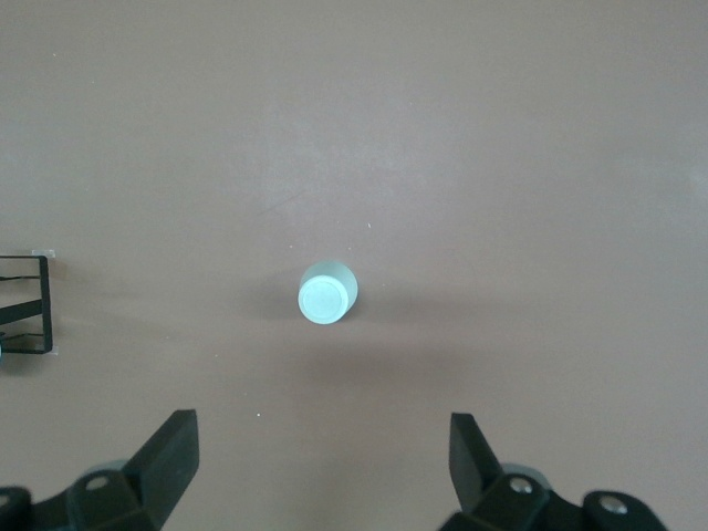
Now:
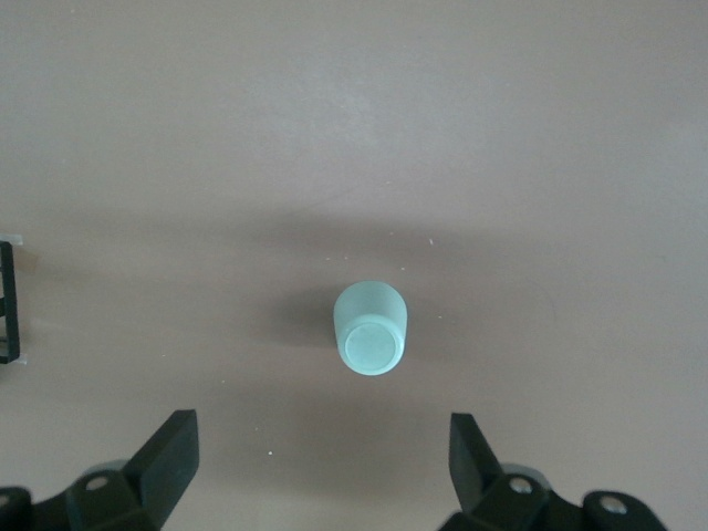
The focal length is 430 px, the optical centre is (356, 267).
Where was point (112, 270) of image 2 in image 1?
[124, 271]
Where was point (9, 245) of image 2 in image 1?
[45, 257]
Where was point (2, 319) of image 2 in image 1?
[39, 317]
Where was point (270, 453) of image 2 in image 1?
[258, 414]
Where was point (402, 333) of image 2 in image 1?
[348, 291]
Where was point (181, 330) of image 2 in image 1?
[181, 314]
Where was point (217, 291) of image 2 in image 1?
[207, 280]
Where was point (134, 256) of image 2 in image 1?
[141, 258]
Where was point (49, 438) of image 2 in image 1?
[76, 419]
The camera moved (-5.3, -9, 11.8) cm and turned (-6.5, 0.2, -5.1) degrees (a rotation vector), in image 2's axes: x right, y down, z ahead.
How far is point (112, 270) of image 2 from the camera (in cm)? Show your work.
Match in image 1: (124, 271)
Lens distortion: small
Corrected for the turn = (124, 271) rotated by (6.5, -0.2, 5.1) degrees = (123, 201)
Disparity in y = 201 − 270 = -69 px
Pixels from centre = 201 − 267 = -66 px
Depth = (focal length × move down − pixels from centre × move ahead) ÷ disparity = (430 × (-9) − (-66) × 11.8) ÷ (-69) = (-3870 − (-778.8)) ÷ (-69) = -3091.2 ÷ (-69) = 44.8 cm
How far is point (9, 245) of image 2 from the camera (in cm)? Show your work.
Match in image 1: (45, 257)
Lens distortion: small
Corrected for the turn = (45, 257) rotated by (6.5, -0.2, 5.1) degrees = (43, 180)
Disparity in y = 180 − 245 = -65 px
Pixels from centre = 180 − 267 = -87 px
Depth = (focal length × move down − pixels from centre × move ahead) ÷ disparity = (430 × (-9) − (-87) × 11.8) ÷ (-65) = (-3870 − (-1026.6)) ÷ (-65) = -2843.4 ÷ (-65) = 43.7 cm
